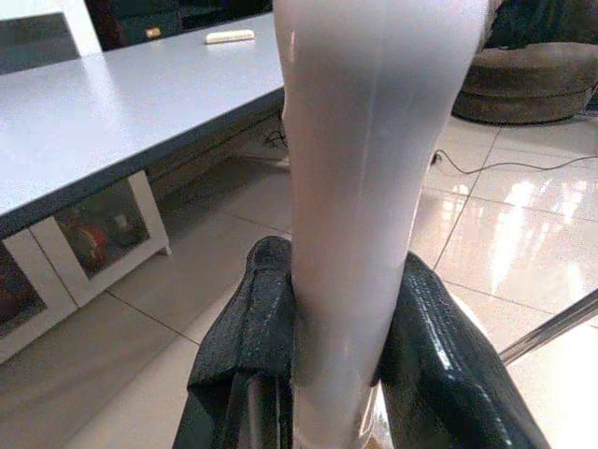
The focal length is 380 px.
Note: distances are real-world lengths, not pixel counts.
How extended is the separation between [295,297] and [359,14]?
0.161 ft

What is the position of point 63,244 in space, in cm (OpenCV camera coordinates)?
(-62.9, 4.6, 99.2)

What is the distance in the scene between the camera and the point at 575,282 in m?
1.029

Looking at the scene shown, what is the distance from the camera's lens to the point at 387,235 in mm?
60

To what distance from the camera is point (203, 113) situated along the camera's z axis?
18.00 inches

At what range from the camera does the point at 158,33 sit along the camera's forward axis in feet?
3.725

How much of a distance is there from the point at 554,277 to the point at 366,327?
1.205 m

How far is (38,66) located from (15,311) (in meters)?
0.601

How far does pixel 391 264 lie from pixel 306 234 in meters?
0.015

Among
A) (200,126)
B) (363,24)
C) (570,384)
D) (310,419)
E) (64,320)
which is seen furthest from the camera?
(64,320)

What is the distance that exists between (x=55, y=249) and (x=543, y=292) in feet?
4.233

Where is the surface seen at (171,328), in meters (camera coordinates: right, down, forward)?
(-0.350, 0.273, 1.015)

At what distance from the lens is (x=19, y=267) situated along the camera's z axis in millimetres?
924

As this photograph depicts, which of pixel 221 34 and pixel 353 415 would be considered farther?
pixel 221 34

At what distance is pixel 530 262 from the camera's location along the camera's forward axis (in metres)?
1.106

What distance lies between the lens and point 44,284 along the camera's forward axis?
0.968 metres

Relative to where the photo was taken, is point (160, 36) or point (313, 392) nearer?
point (313, 392)

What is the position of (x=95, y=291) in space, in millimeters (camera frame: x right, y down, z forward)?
(-595, 185, 1089)

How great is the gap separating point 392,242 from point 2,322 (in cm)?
118.6

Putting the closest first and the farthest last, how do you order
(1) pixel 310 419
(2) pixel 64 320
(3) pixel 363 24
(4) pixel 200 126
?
(3) pixel 363 24 → (1) pixel 310 419 → (4) pixel 200 126 → (2) pixel 64 320

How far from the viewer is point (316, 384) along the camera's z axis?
0.077 meters

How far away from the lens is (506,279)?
1058 millimetres

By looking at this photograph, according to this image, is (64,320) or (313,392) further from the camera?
(64,320)
